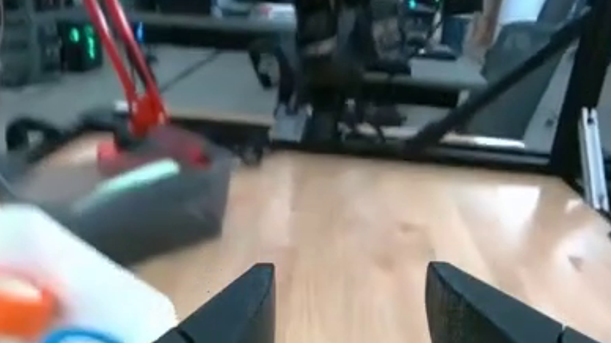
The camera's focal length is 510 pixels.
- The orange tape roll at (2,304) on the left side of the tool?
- yes
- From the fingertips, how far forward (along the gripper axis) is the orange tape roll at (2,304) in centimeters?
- 18 cm
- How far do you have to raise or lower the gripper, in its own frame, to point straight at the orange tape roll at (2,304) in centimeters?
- down by 12 cm
